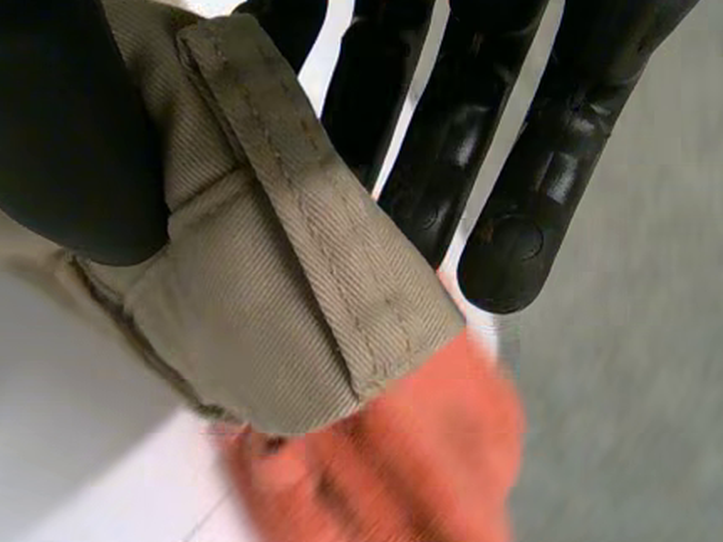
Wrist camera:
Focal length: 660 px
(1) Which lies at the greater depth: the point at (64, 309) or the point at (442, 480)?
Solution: point at (442, 480)
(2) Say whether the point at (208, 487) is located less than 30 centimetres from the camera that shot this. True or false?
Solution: true
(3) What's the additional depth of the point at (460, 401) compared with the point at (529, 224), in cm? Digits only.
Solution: 25.2
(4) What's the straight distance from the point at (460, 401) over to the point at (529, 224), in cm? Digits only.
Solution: 26.6
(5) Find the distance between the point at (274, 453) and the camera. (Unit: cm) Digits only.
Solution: 23.9
